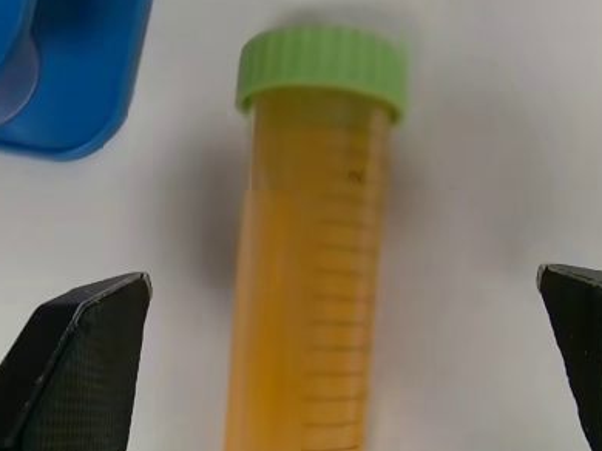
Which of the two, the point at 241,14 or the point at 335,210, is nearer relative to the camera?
the point at 335,210

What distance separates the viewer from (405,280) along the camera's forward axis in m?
0.134

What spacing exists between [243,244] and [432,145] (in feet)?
0.159

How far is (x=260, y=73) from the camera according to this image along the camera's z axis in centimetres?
12.2

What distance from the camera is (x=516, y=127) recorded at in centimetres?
13.7

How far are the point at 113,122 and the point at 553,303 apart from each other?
0.341 ft

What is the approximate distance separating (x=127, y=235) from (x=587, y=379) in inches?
4.01

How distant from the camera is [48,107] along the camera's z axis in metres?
0.145

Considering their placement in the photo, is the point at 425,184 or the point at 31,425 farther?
the point at 425,184

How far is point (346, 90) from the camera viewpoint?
0.383 ft

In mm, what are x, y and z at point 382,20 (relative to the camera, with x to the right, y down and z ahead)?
(18, -47, 143)

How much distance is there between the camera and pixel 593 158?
0.446 feet

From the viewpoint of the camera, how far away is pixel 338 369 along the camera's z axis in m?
0.115

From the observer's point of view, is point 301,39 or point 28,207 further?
point 28,207

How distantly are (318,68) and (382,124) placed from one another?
0.057ft

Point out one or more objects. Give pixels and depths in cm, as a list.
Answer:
- yellow tube [311,357]: 11.4 cm

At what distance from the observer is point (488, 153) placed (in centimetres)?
13.7

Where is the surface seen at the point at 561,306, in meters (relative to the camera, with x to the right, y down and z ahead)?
(0.042, 0.013, 0.098)
